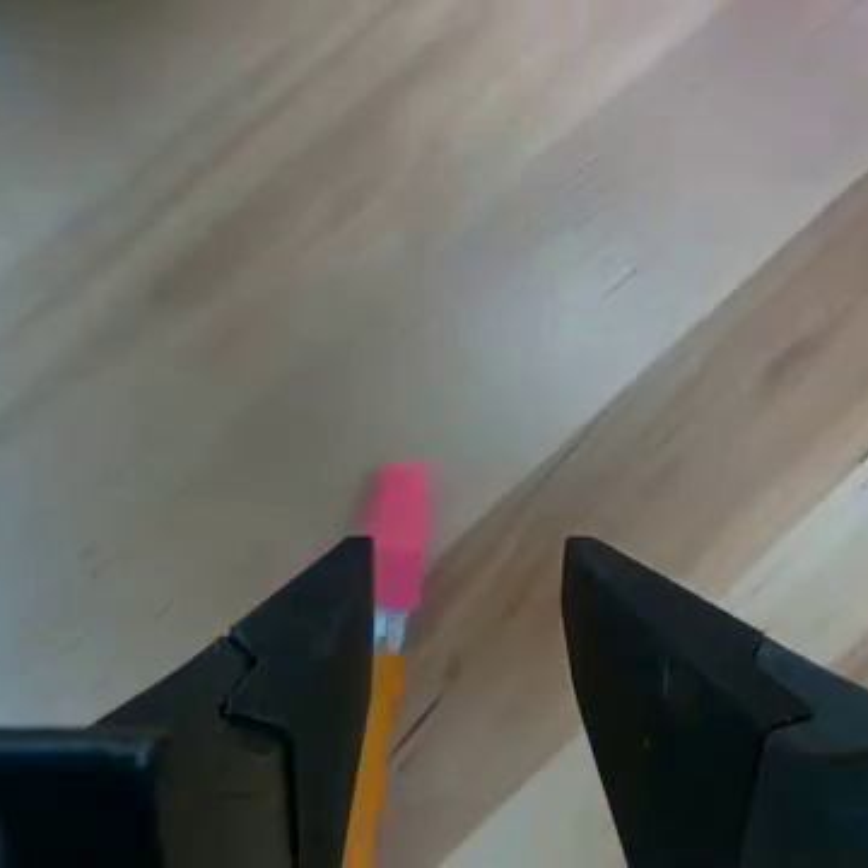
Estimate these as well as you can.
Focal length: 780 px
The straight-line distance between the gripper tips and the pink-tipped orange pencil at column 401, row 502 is 3cm.
